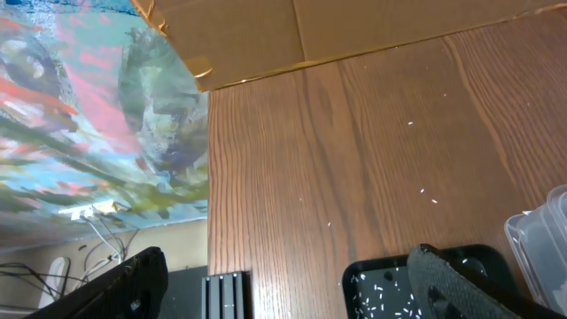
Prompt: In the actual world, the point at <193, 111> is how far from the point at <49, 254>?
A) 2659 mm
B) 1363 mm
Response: B) 1363 mm

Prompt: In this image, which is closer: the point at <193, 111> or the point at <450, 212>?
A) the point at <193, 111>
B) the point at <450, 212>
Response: B) the point at <450, 212>

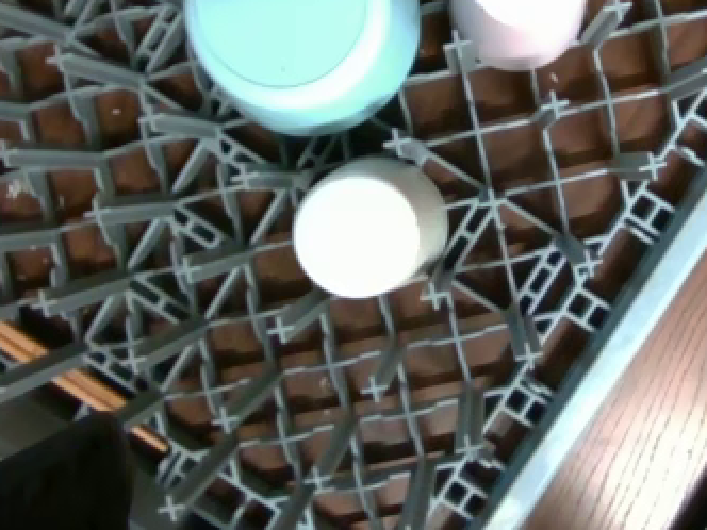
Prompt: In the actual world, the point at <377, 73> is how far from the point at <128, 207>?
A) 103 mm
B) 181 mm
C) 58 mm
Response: B) 181 mm

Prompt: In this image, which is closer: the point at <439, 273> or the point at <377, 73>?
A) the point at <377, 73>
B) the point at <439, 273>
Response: A) the point at <377, 73>

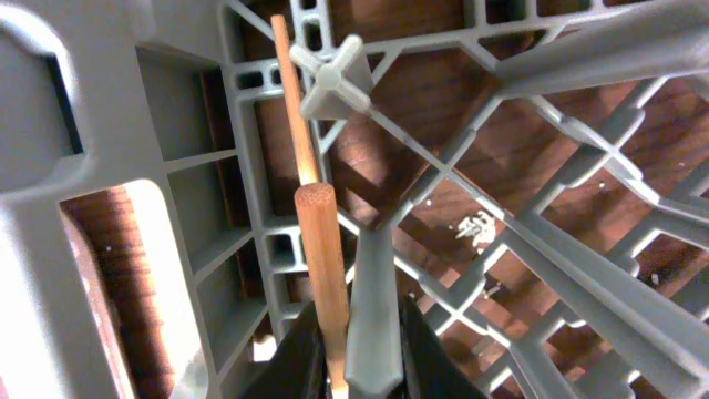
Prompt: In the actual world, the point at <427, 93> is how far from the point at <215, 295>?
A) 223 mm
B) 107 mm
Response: B) 107 mm

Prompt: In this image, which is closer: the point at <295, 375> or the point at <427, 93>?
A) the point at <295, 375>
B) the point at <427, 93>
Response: A) the point at <295, 375>

